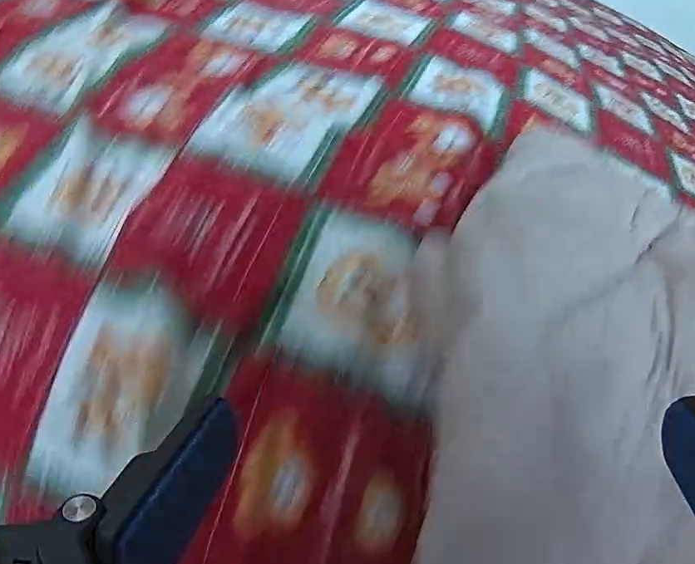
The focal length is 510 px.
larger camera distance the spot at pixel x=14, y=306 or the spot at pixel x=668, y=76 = the spot at pixel x=668, y=76
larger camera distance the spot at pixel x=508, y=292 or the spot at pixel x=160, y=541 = the spot at pixel x=508, y=292
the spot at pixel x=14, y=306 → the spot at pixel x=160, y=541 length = 6.1 inches
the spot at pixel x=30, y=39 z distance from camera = 12.0 inches
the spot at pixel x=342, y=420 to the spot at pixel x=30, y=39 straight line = 14.0 inches
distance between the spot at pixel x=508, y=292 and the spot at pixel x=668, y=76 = 31.5 inches
